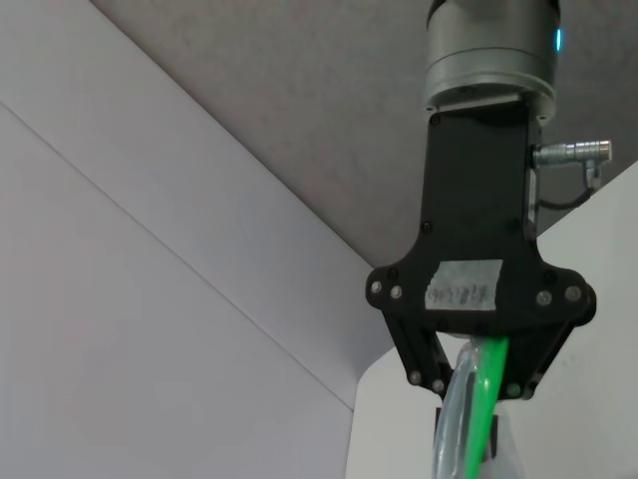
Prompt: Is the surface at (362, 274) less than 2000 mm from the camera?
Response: Yes.

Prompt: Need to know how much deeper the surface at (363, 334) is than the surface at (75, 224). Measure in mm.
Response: 268 mm.

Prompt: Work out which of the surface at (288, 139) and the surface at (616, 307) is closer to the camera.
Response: The surface at (616, 307).

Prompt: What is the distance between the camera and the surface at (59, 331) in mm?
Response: 518 mm.

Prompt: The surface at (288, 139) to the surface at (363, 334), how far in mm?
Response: 330 mm.

